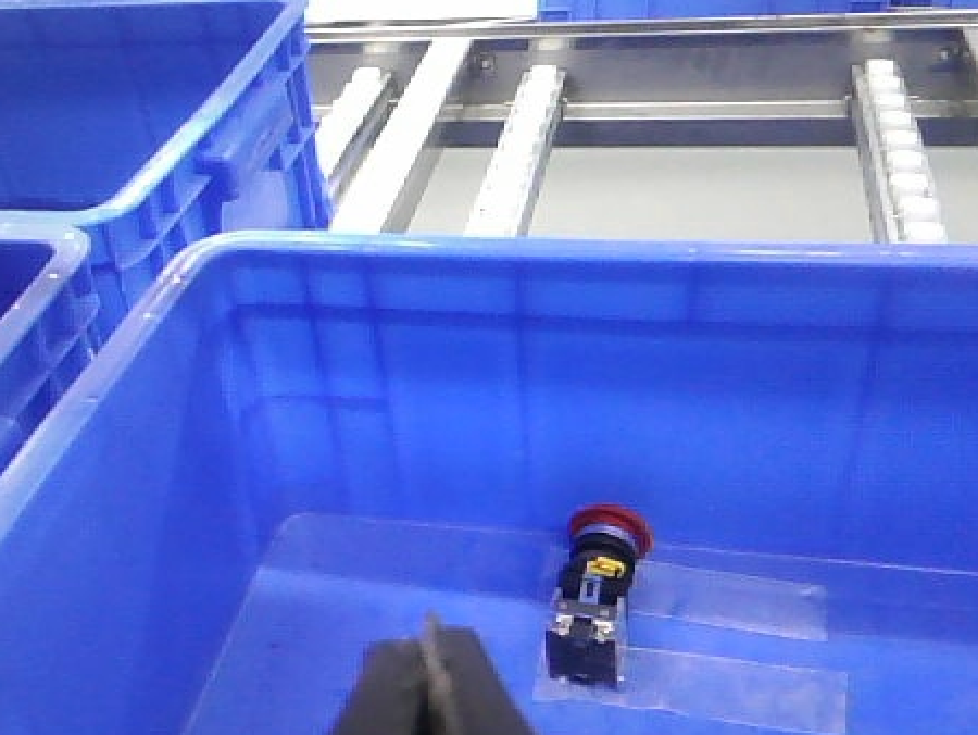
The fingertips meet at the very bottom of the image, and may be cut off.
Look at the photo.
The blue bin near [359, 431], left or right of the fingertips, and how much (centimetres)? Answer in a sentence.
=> The lateral move that lines the hand up with the blue bin near [359, 431] is 2.7 cm to the left.
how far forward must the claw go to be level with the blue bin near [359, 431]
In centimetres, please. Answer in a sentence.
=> Ignoring sideways offset, the blue bin near [359, 431] is ahead of the fingertips along the tool axis by 37.7 cm.
